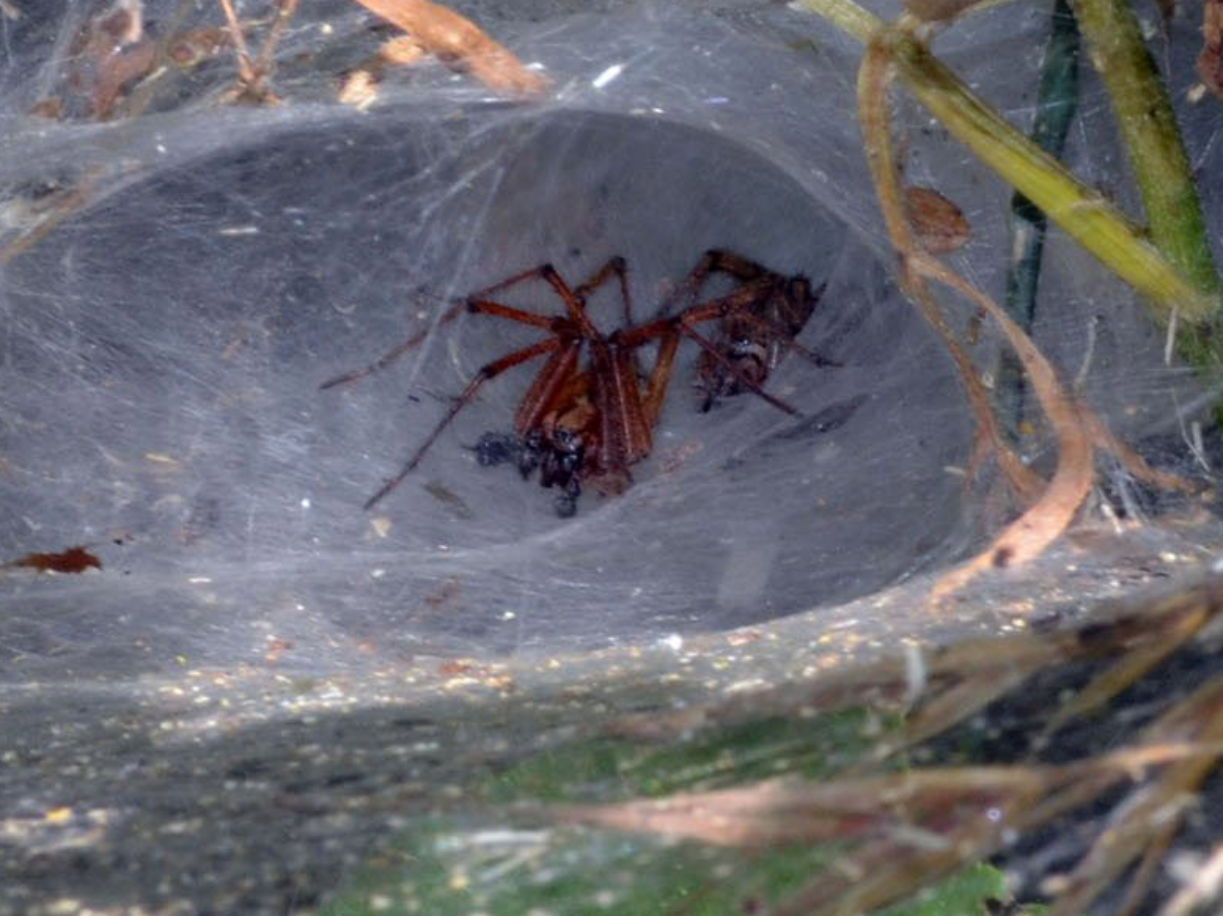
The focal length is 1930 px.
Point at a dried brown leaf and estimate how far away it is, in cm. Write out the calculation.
Location: (824, 808)
Edges: (558, 816), (1054, 781)
Span in pixels = sqrt((1054 - 558)^2 + (816 - 781)^2) = 497 px
Real span ≈ 4.3 cm
Distance from the camera = focal length * real span / span in pixels = 1930 * 4.3 / 497 = 16.7 cm
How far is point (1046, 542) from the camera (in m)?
0.240
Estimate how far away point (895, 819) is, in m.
0.165
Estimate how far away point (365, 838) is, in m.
0.182
